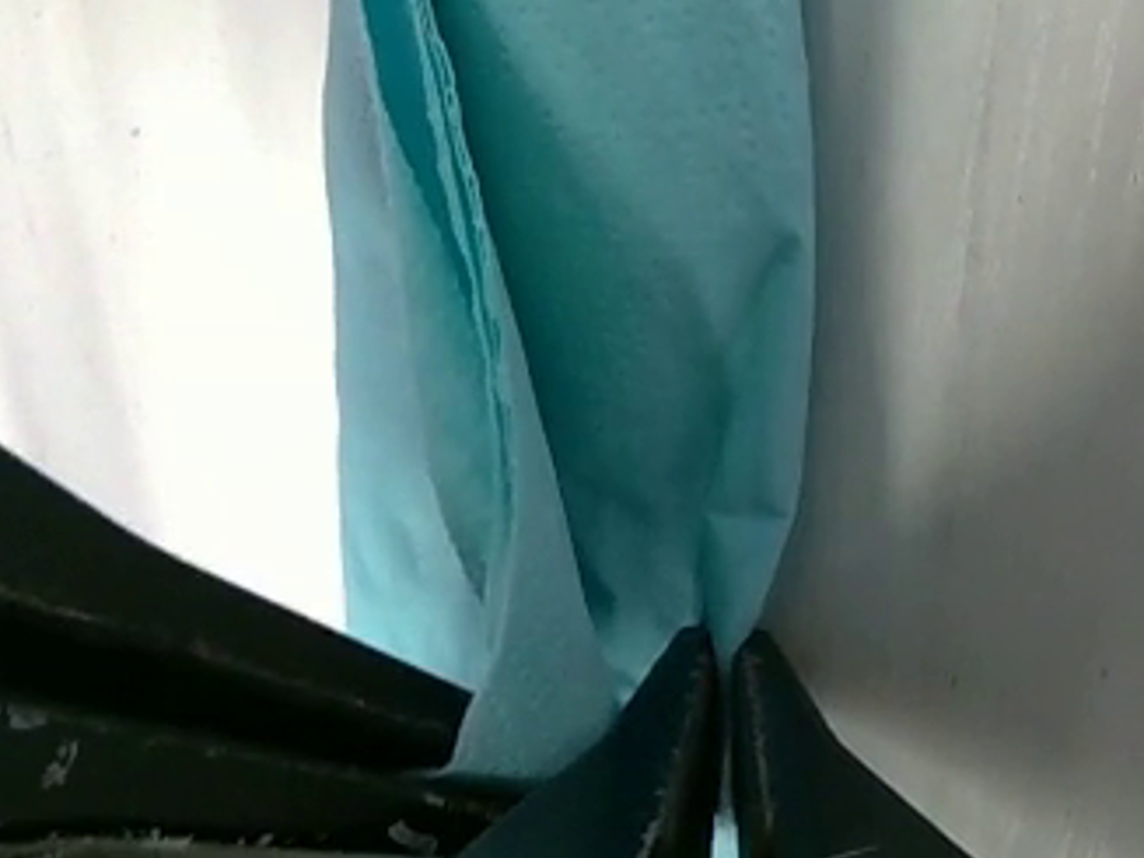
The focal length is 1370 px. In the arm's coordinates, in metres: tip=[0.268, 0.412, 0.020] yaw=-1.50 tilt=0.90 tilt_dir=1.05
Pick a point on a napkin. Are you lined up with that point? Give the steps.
Napkin: pixel (620, 211)
Going straight down, the gripper lands at: (754, 617)
Error right in the picture ≈ -0.008 m
Error up in the picture ≈ 0.046 m
Picture right, in the arm's axes = (cos(yaw), sin(yaw)) = (cos(-1.50), sin(-1.50)) = (0.071, -0.997)
Picture up, in the arm's axes = (-sin(yaw), cos(yaw)) = (0.997, 0.071)
Move = error right × picture right + error up × picture up = -0.008 × (0.071, -0.997) + 0.046 × (0.997, 0.071) = (0.045, 0.011) m
Goal = tip + move = (0.268, 0.412) + (0.045, 0.011) = (0.313, 0.423) m
Length of the move = √(0.045² + 0.011²) = 0.046 m
Lined up (within 0.02 m)? 0.046 ≥ 0.02, so no
